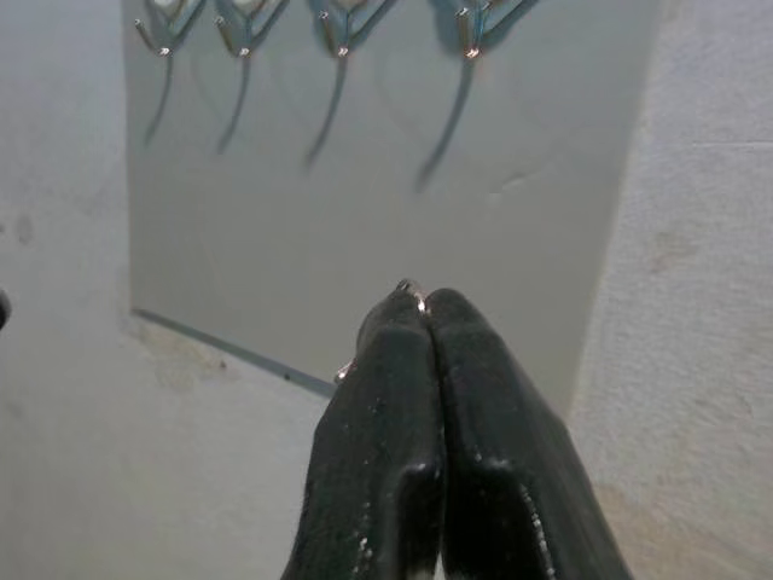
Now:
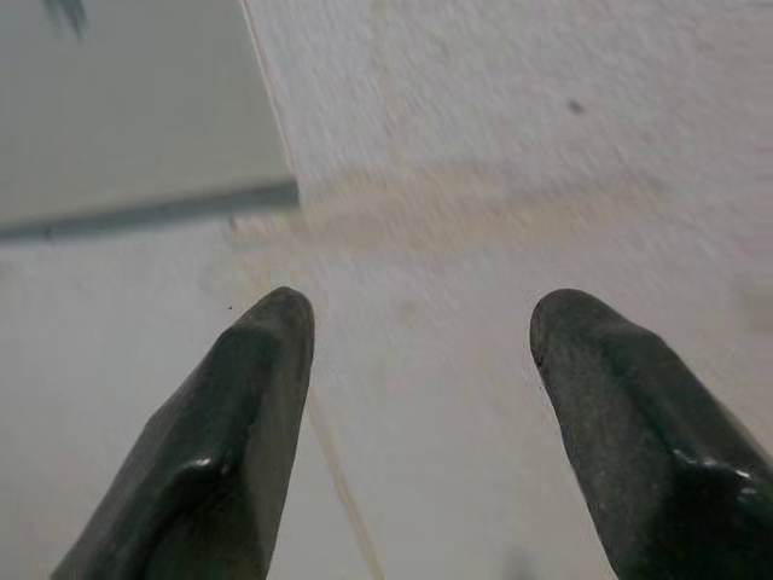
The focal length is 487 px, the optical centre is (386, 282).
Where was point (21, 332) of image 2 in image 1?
[213, 428]
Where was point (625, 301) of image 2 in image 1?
out of view
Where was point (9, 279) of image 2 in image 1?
[232, 393]
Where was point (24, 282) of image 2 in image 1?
[245, 401]
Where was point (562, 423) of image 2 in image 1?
on the gripper
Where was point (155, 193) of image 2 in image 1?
hidden
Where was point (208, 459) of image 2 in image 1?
on the gripper
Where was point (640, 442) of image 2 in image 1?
on the gripper
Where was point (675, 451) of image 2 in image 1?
on the gripper
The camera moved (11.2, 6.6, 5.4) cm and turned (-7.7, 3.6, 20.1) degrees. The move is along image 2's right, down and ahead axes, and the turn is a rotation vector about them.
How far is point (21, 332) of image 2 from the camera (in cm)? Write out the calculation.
Match in image 1: (213, 428)
Lens distortion: small
Corrected for the turn = (213, 428) rotated by (7.7, -3.6, -20.1) degrees = (235, 417)
Parallax in x = 235 − 21 = 214 px
Pixels from centre = 235 − 386 = -151 px
Depth = (focal length × move right − pixels from centre × move ahead) / parallax = (487 × 11.2 − (-151) × 5.4) / 214 = (5454.4 − (-815.4)) / 214 = 6269.8 / 214 = 29.3 cm
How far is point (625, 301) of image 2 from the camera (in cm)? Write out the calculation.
Match in image 1: out of view, so can't triangulate
Estimated depth ≈ 16.1 cm
